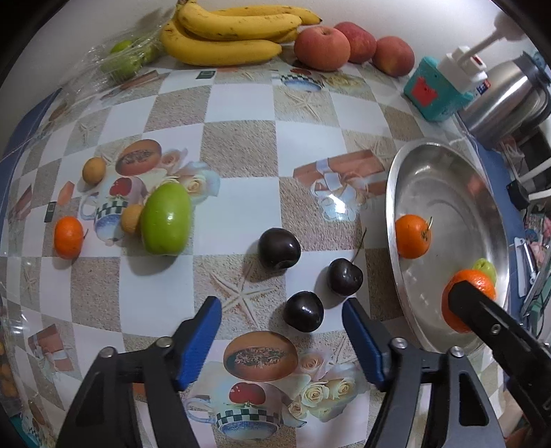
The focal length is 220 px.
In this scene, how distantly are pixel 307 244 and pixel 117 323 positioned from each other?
16.6 cm

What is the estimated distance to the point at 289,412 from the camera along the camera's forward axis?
116mm

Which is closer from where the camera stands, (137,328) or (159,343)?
(159,343)

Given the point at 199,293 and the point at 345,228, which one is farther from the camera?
the point at 345,228

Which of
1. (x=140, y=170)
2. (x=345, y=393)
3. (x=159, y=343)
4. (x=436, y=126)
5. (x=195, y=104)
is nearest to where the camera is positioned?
(x=159, y=343)

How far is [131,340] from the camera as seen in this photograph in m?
0.120

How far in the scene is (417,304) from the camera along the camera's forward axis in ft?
0.498

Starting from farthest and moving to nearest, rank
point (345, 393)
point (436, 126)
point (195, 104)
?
point (436, 126)
point (195, 104)
point (345, 393)

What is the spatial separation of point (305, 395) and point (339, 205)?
15.4 cm

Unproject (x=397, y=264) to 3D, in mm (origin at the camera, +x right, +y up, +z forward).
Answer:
(82, -26, 127)

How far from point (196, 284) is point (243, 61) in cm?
25.4

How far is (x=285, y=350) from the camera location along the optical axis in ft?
0.436

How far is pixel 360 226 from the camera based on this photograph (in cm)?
16.7

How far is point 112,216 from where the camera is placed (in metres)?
0.148

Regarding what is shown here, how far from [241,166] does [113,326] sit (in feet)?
0.559

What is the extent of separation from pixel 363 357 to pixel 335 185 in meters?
0.135

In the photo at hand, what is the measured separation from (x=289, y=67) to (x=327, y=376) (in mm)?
333

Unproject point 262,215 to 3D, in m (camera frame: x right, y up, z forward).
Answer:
(-0.010, 0.006, 0.161)

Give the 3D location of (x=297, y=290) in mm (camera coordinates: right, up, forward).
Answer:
(16, -47, 147)

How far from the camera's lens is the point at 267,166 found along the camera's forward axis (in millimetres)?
173

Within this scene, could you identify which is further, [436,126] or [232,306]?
[436,126]

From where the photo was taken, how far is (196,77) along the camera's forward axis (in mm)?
201

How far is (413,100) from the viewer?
0.780 feet
